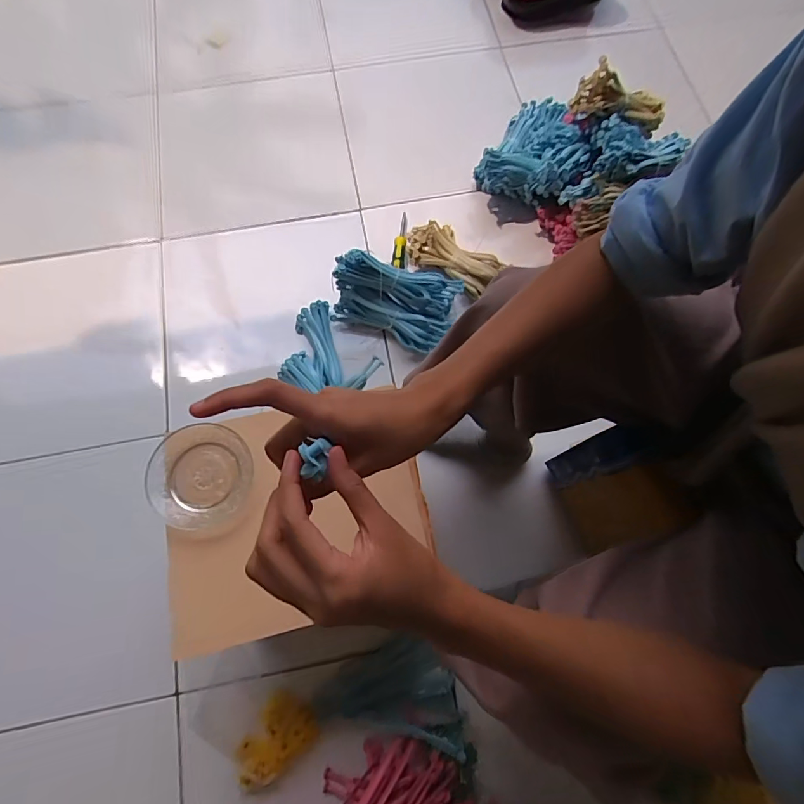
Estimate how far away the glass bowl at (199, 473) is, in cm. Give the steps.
Opposite edges: (201, 423), (201, 537)
Real size ≈ 12.8 cm
Size in the image = 537 − 423 = 114 px
Focal length ≈ 450 px
Depth = focal length × real size ÷ size in the image = 450 × 12.8 ÷ 114 = 50.5 cm
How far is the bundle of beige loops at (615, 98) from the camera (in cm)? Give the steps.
Opposite edges: (580, 79), (650, 133)
Real size ≈ 15.4 cm
Size in the image = √((650 − 580)² + (133 − 79)²) = 88 px
Depth = focal length × real size ÷ size in the image = 450 × 15.4 ÷ 88 = 78.8 cm
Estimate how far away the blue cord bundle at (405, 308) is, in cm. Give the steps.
Opposite edges: (333, 283), (455, 318)
Real size ≈ 22.1 cm
Size in the image = √((455 − 333)² + (318 − 283)²) = 127 px
Depth = focal length × real size ÷ size in the image = 450 × 22.1 ÷ 127 = 78.3 cm
